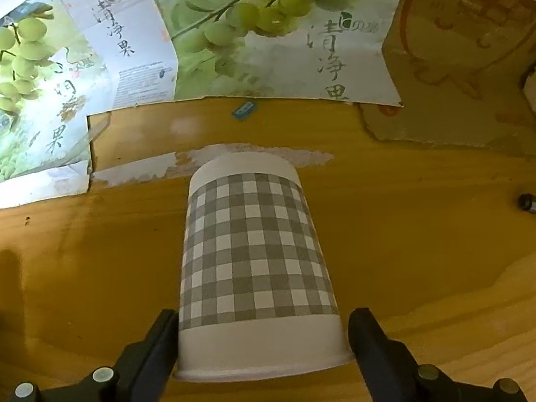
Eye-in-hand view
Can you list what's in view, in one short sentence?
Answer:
A checked paper cup, two dark gripper fingers, sheets printed with green grapes and Chinese writing, some brown cardboard and a few small objects are on or above a wooden surface.
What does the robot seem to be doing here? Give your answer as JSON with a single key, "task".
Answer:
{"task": "grasping or handling a paper cup"}
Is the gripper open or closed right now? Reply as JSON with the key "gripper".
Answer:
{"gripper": "open"}
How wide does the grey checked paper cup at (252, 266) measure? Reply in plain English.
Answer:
Somewhere near 5.3 cm.
